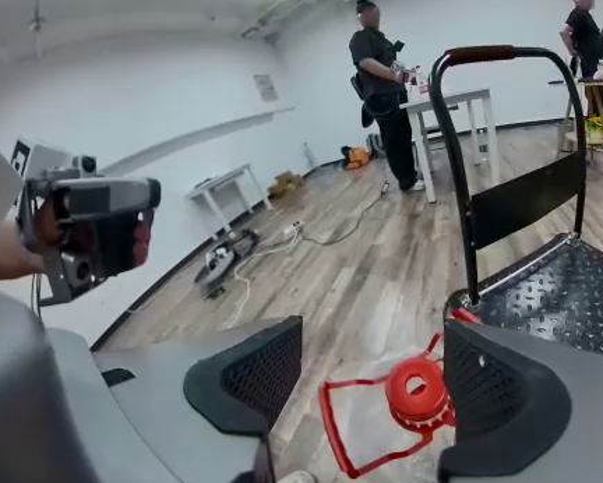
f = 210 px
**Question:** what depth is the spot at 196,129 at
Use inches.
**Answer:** 106.1 in

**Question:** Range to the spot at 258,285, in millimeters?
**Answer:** 1508 mm

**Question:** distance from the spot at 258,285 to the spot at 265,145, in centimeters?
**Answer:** 290.5 cm

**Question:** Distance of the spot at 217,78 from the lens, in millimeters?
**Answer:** 2774 mm

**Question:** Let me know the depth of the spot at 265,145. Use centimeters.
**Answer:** 361.2 cm

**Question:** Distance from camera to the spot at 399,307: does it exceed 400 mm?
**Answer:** Yes

